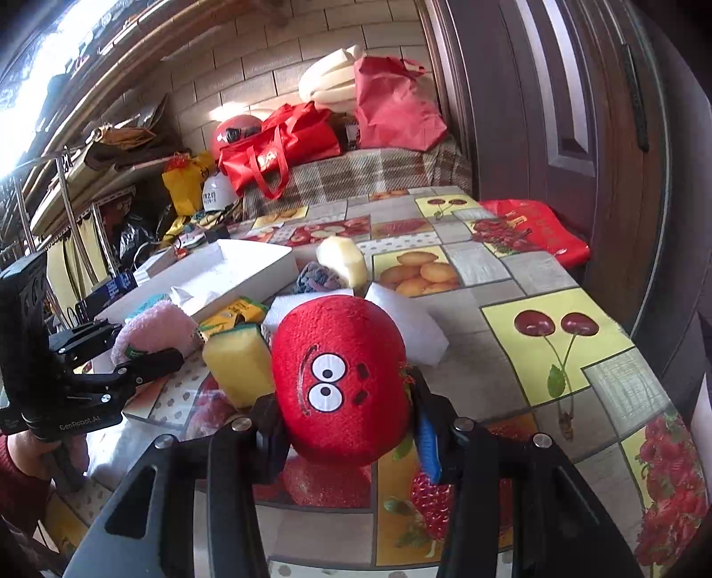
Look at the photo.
In a left-right mirrored copy of the photo, which side of the pink toy at column 161, row 326 is the red plush toy at column 337, row 350 on, left or right?
left
Looking through the back of a transparency of this image, is the red plush toy at column 337, row 350 on the left or right of the pink toy at column 161, row 326?
left
If I push the yellow sponge from its left side, will it move away from the centre or toward the centre of the photo?
toward the centre
In a selfie-style mirrored version of this photo, is the yellow sponge on the left side?
no
